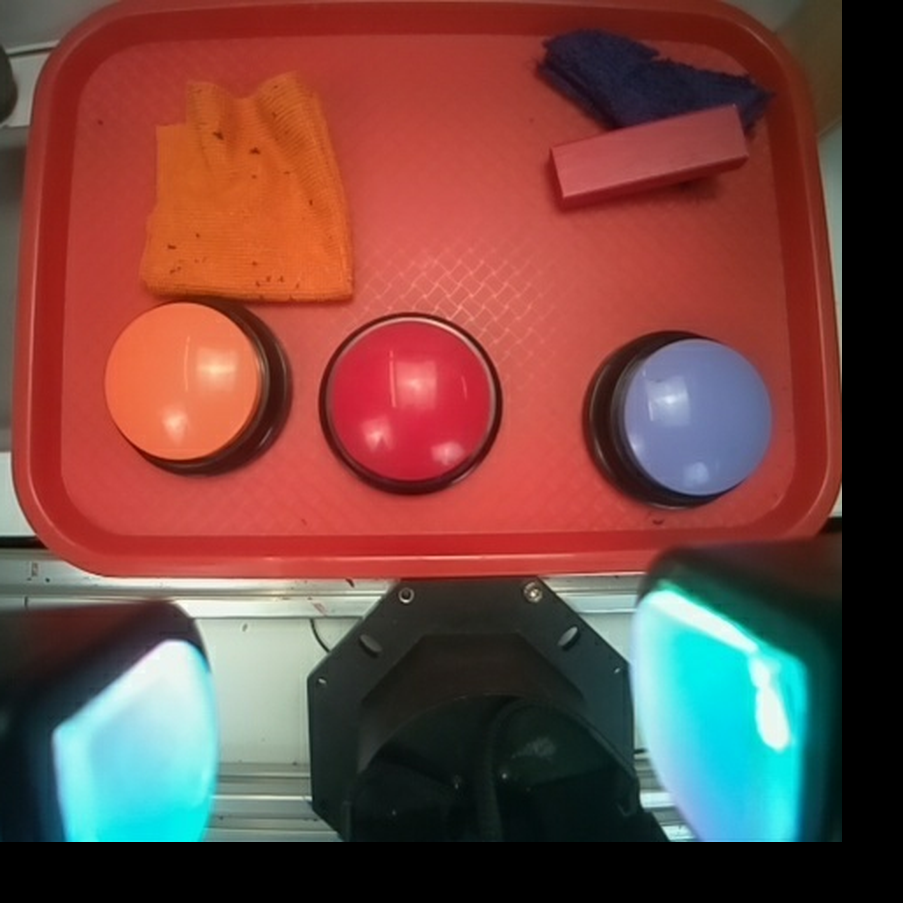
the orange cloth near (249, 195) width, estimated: 99 mm
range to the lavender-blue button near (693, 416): 260 mm
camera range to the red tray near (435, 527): 294 mm
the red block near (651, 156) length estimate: 98 mm
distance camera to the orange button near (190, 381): 261 mm
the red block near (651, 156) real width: 32 mm
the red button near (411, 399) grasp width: 82 mm
